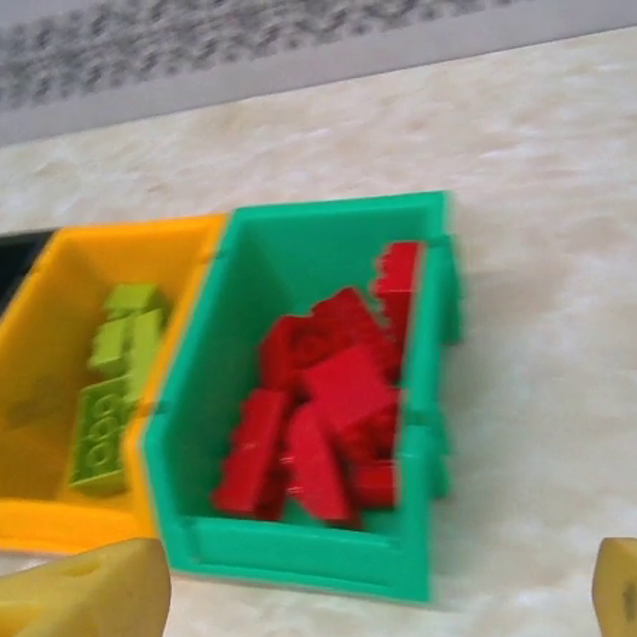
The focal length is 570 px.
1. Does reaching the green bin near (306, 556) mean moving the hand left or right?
Left.
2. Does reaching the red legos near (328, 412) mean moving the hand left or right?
Left.
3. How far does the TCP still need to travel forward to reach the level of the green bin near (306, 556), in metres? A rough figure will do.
0.11 metres.
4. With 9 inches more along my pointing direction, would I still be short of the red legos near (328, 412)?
No.
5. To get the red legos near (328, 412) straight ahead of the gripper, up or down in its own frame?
Down.
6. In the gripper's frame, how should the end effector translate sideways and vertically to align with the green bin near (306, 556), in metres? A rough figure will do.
Left: 0.03 metres and down: 0.11 metres.
